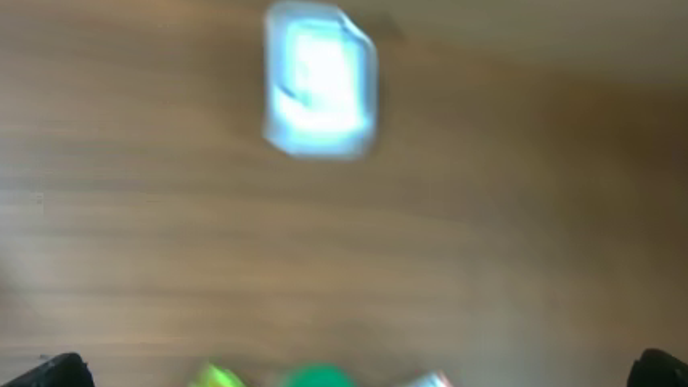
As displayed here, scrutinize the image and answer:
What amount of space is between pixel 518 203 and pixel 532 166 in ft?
0.196

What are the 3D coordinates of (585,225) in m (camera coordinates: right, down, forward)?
(0.311, 0.041, 0.656)

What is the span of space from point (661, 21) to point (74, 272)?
0.718m

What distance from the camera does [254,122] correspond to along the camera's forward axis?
0.571 meters

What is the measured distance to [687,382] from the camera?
7.8 centimetres

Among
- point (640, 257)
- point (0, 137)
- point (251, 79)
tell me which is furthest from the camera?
point (640, 257)

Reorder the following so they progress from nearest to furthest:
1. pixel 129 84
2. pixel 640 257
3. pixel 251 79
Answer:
pixel 129 84
pixel 251 79
pixel 640 257

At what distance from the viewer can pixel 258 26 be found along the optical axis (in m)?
0.612

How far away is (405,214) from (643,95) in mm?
457

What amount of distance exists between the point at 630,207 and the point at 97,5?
69.8cm

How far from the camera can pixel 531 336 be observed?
0.581 metres

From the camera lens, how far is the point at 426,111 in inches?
25.24

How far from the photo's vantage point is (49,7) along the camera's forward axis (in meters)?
0.548

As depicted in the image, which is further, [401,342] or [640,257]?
[640,257]

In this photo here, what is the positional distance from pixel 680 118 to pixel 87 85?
812mm

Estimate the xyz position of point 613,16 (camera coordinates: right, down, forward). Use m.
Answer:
(0.332, -0.218, 0.628)

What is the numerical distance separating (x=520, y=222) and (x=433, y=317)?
6.68 inches

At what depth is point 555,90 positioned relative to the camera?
717 millimetres

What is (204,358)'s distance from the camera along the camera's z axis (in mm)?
480

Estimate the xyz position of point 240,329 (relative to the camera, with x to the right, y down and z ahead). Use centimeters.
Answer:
(-9.8, 12.9, 49.7)

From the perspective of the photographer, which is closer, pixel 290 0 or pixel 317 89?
pixel 317 89

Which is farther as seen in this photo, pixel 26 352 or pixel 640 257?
pixel 640 257

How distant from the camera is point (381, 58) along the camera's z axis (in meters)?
0.647
